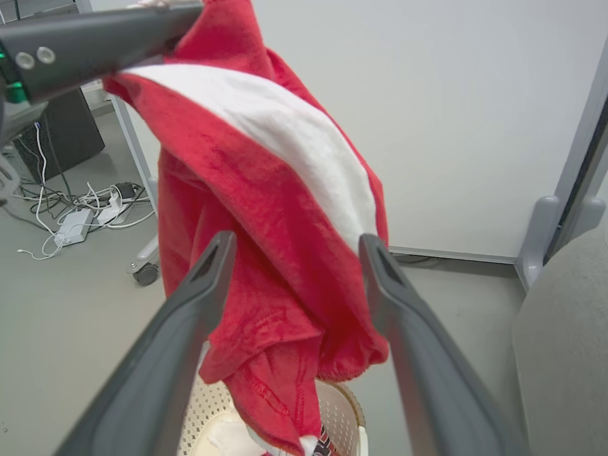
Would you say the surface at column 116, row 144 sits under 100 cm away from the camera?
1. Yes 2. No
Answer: 2. No
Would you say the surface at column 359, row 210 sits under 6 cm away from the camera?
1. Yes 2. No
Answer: 2. No
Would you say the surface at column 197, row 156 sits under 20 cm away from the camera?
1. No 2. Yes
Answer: 2. Yes
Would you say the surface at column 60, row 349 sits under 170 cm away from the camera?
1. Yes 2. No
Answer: 1. Yes
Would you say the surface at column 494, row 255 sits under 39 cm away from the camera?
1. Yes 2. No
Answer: 2. No
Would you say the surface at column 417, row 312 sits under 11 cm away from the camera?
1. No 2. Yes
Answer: 2. Yes
